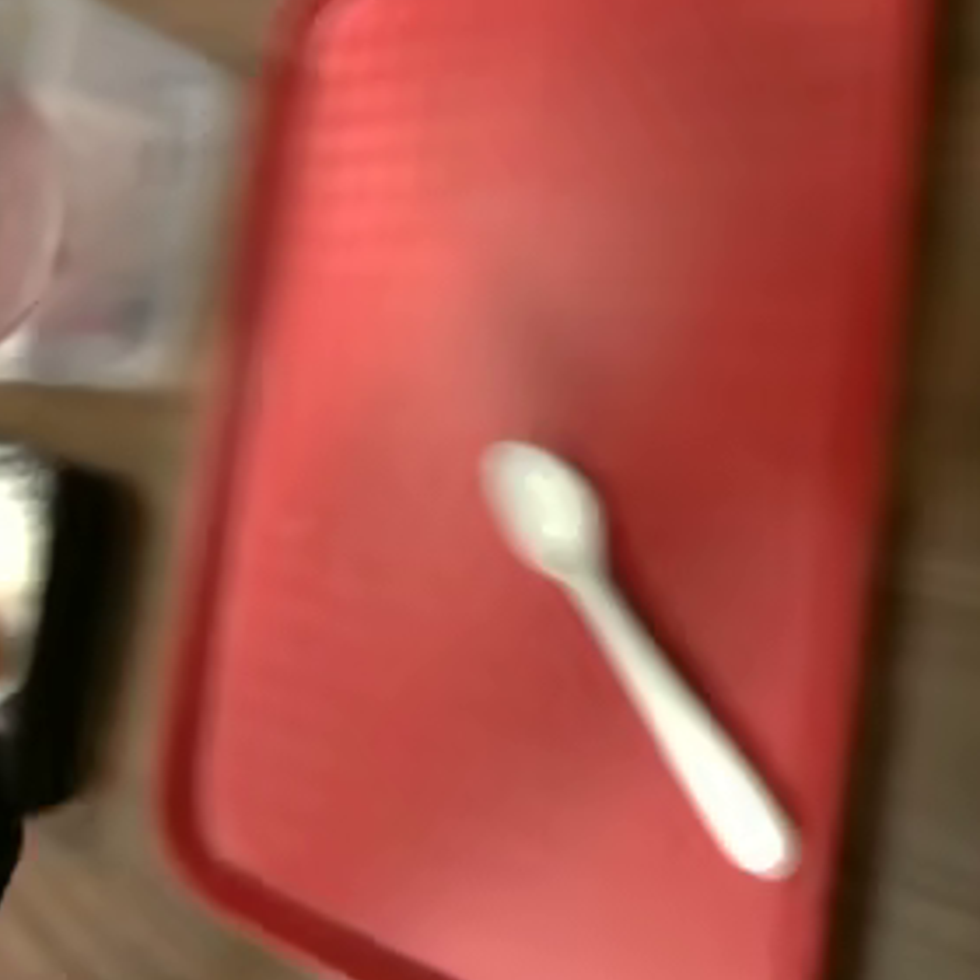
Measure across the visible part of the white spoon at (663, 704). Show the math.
True size: about 16.5 cm
Endpoints: (507, 441), (766, 877)
Size in the image = sqrt((766 - 507)^2 + (877 - 441)^2) = 507 px
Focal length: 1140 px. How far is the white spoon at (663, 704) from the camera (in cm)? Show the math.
Depth = focal length * true size / size in the image = 1140 * 16.5 / 507 = 37.1 cm
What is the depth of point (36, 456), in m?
0.589
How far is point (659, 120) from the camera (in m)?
0.397
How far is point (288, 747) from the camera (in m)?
0.462
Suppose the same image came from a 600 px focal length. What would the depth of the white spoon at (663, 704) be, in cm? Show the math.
Depth = focal length * true size / size in the image = 600 * 16.5 / 507 = 19.5 cm
